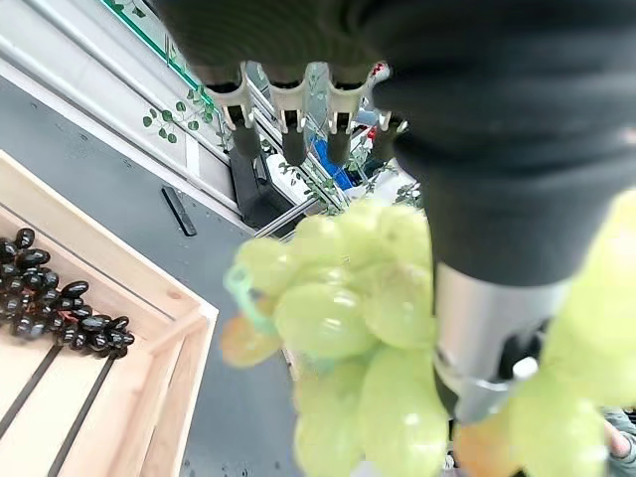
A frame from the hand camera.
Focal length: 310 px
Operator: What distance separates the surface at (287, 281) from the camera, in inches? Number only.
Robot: 4.5
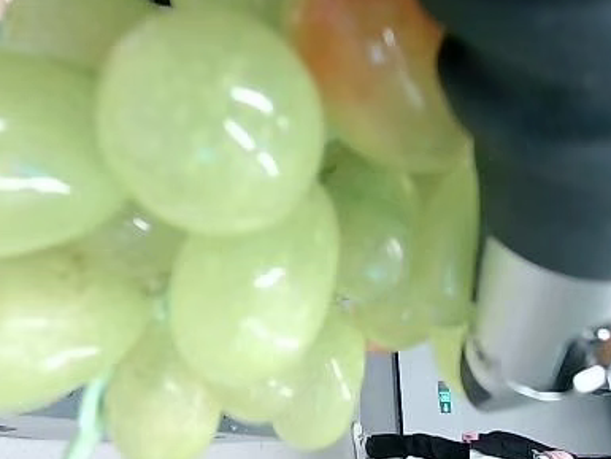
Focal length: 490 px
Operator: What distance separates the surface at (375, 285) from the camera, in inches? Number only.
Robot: 3.5
